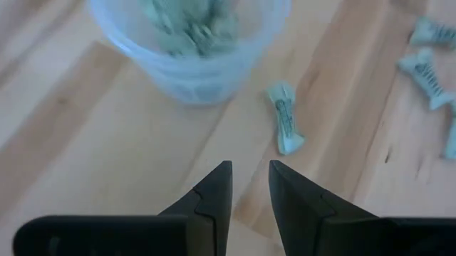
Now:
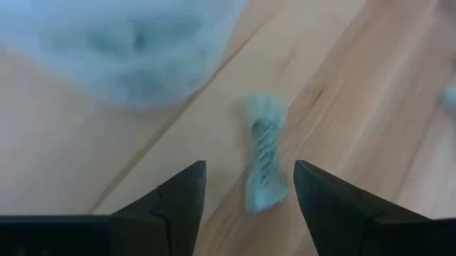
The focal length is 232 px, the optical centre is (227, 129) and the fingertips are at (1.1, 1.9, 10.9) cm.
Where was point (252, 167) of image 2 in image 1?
[279, 129]
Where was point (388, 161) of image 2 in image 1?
[366, 113]
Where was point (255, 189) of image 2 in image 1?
[283, 140]
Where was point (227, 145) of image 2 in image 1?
[259, 121]
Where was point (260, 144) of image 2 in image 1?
[282, 114]
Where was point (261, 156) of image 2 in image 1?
[284, 121]
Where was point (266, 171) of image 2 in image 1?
[289, 129]
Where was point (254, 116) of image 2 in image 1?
[274, 98]
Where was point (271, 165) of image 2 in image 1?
[291, 125]
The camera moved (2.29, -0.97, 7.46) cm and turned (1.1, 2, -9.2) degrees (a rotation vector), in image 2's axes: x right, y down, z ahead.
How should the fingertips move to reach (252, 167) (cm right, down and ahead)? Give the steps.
In image 1: (279, 129)
Lens distortion: small
Corrected for the turn = (279, 129) rotated by (-1.1, -2, 9.2) degrees = (270, 141)
Parallax in y = 141 - 167 = -26 px
Pixels from centre = 141 - 129 = 12 px
Depth = (focal length * move down - pixels from centre * move ahead) / parallax = (232 * (-0.97) - 12 * 7.46) / (-26) = (-225.04 - 89.52) / (-26) = -314.56 / (-26) = 12.1 cm
Right of the camera = (x - centre x) * depth / focal length = (252 - 227) * 12.1 / 232 = 1.3 cm
Down from the camera = (y - centre y) * depth / focal length = (167 - 129) * 12.1 / 232 = 2.0 cm
From the fingertips = (right, down, depth) - fingertips = (1.3, 2.0, 12.1) - (1.1, 1.9, 10.9) = (0.2, 0.1, 1.2) cm
If I closed now, would that point be between the fingertips? maybe
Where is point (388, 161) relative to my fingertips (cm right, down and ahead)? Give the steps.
In image 1: (366, 113)
Lens distortion: small
Corrected for the turn = (366, 113) rotated by (-1.1, -2, 9.2) degrees = (356, 139)
Parallax in x = 356 - 388 = -32 px
Pixels from centre = 356 - 227 = 129 px
Depth = (focal length * move right - pixels from centre * move ahead) / parallax = (232 * 2.29 - 129 * 7.46) / (-32) = (531.28 - 962.34) / (-32) = -431.06 / (-32) = 13.5 cm
Right of the camera = (x - centre x) * depth / focal length = (388 - 227) * 13.5 / 232 = 9.4 cm
Down from the camera = (y - centre y) * depth / focal length = (161 - 129) * 13.5 / 232 = 1.9 cm
From the fingertips = (right, down, depth) - fingertips = (9.4, 1.9, 13.5) - (1.1, 1.9, 10.9) = (8.3, 0.0, 2.6) cm
If I closed now, would that point be between the fingertips? no
